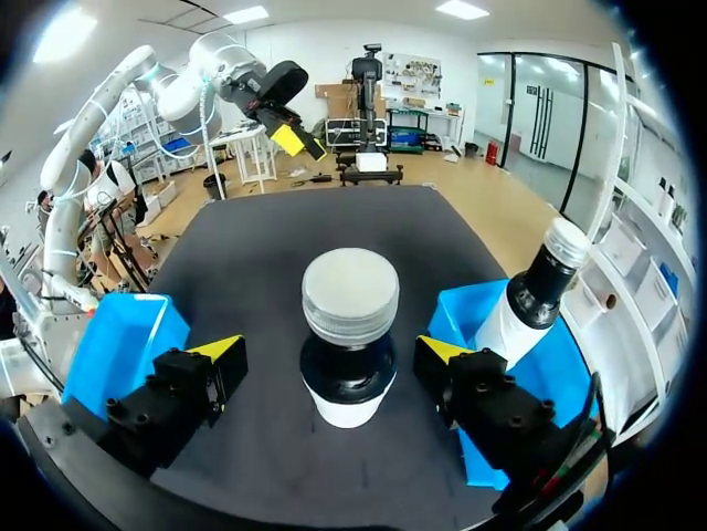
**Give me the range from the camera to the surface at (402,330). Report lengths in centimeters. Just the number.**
29

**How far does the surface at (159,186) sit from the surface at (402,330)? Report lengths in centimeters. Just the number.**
351

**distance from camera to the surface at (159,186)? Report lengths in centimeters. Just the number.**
240

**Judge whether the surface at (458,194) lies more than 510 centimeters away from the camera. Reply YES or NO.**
NO

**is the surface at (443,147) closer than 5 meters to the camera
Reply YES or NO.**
YES

